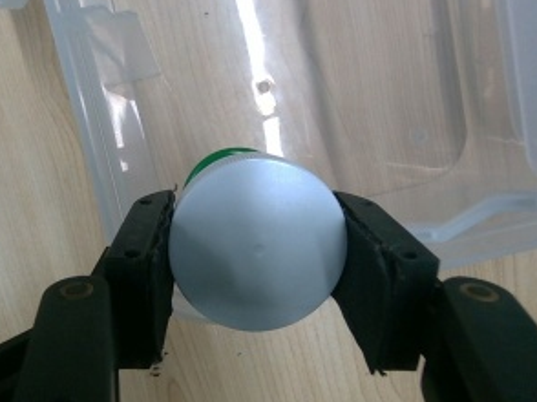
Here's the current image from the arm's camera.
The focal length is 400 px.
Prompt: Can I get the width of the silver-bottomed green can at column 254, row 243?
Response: 3.9 centimetres

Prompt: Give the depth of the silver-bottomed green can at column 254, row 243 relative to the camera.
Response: 8.7 centimetres

